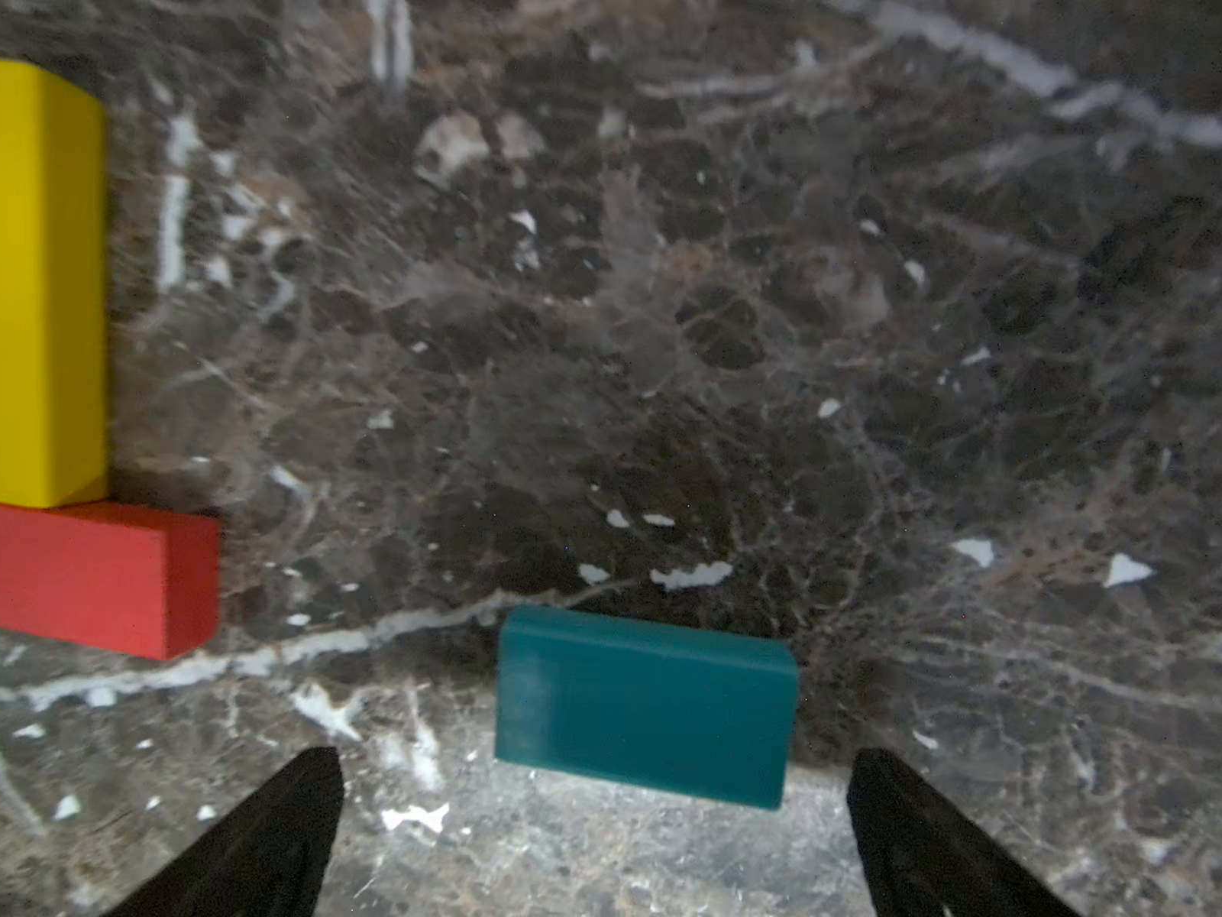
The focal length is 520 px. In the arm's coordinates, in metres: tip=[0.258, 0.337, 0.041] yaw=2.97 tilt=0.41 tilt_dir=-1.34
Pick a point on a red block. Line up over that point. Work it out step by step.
Red block: at (82, 575)
Going straight down, the gripper lands at: (604, 732)
Error right in the picture ≈ -0.123 m
Error up in the picture ≈ 0.024 m
Picture right, in the arm's axes = (cos(yaw), sin(yaw)) = (cos(2.97), sin(2.97)) = (-0.985, 0.171)
Picture up, in the arm's axes = (-sin(yaw), cos(yaw)) = (-0.171, -0.985)
Move = error right × picture right + error up × picture up = -0.123 × (-0.985, 0.171) + 0.024 × (-0.171, -0.985) = (0.117, -0.045) m
New position = tip + move = (0.258, 0.337) + (0.117, -0.045) = (0.375, 0.292) m
Distance to move = √(0.117² + (-0.045)²) = 0.125 m
Lined up already (within 0.02 m)? 0.125 ≥ 0.02, so no
